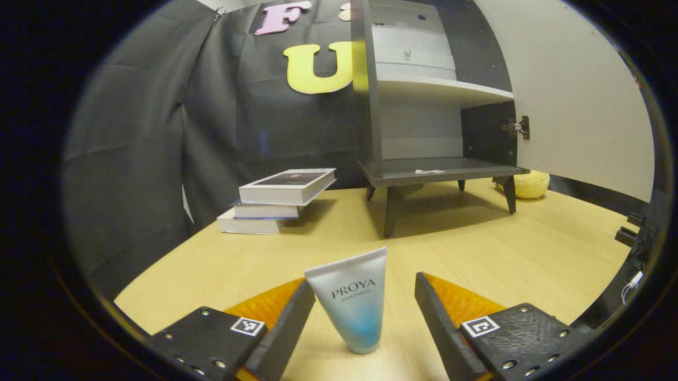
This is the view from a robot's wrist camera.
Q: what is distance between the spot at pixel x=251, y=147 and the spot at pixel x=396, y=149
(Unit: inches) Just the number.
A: 23.3
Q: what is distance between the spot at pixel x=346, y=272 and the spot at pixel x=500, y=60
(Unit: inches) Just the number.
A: 25.0
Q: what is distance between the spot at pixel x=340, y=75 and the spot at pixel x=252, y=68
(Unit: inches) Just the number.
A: 16.4
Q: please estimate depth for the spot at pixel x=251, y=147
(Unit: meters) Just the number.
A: 0.796
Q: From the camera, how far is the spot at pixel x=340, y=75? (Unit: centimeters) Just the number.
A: 73.4
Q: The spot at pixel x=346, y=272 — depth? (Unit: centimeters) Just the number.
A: 11.8
